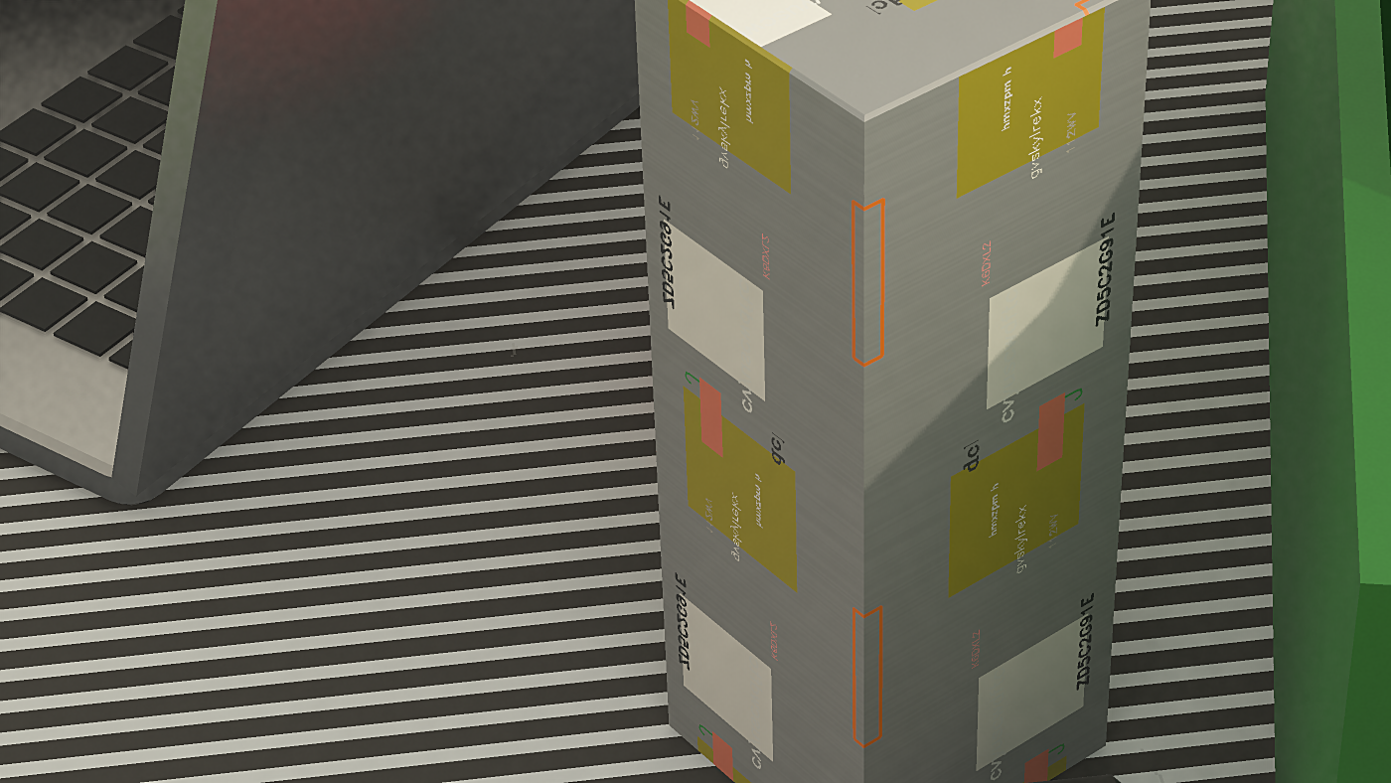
[request] Depth reading at the point at (1285, 702)? Report lengths in centimetres.
[reply] Roughly 74.8 cm.
[request] I need the actual distance from the point at (966, 475) to the point at (5, 153), not the on-screen one. Report lengths in centimetres.
[reply] approx 36.4 cm
[request] What's the distance from my viewpoint to the point at (966, 475)? Report lengths in centimetres.
[reply] Maybe 69.4 cm.
[request] Q: distance between the point at (1289, 446) and the point at (1285, 702)? Report lengths in centimetres.
[reply] ~6.4 cm
[request] Can you estimate how far the point at (1367, 312) is from the point at (338, 272)? Report lengths in centimetres.
[reply] Somewhere around 32.4 cm.
[request] whats closer to the camera the point at (1289, 446) or the point at (5, 153)
[reply] Going with the point at (1289, 446).
[request] For this image, determine the depth of the point at (338, 272). Report lengths in centimetres.
[reply] That's 86.9 cm.
[request] What is the distance between the camera and the point at (1367, 312)? Report lengths in centimetres.
[reply] The depth is 62.2 cm.
